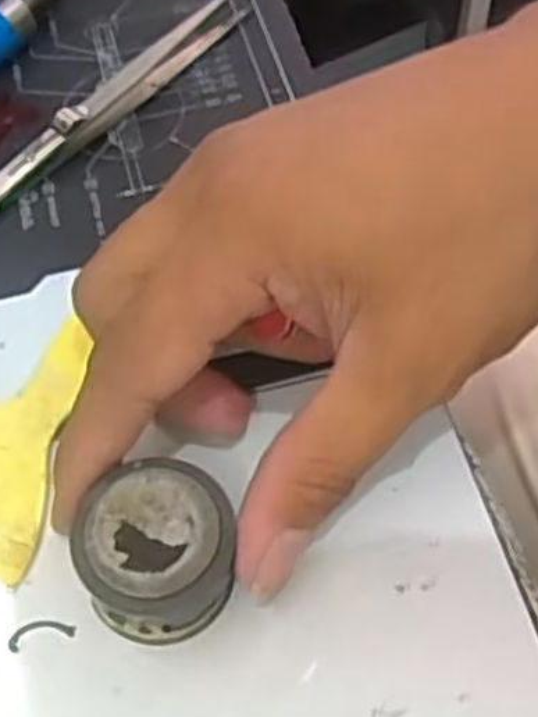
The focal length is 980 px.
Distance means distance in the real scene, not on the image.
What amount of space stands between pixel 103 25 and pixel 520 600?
0.24 m

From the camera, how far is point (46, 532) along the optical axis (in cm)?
25.1

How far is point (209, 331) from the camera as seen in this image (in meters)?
0.22

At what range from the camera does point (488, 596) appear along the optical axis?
24.4 cm

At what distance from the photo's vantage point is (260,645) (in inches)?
9.29

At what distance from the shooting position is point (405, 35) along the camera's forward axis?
129.7 centimetres

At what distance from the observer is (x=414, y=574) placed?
0.25 meters

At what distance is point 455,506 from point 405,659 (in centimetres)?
4.1

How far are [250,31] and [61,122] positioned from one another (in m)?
0.08

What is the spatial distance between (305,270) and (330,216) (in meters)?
0.01

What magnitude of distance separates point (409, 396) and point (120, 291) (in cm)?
7.7

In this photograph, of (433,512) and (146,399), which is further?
(433,512)

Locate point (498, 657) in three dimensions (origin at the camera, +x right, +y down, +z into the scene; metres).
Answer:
(0.054, 0.071, 0.236)

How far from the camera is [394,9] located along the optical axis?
1.35 meters

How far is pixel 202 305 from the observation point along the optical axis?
215 mm

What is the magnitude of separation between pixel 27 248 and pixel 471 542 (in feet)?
0.51

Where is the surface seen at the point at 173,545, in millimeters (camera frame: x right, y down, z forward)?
(-22, 43, 228)

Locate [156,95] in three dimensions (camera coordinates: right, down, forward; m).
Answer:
(-0.039, -0.090, 0.332)

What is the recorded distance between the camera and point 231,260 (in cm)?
21.1
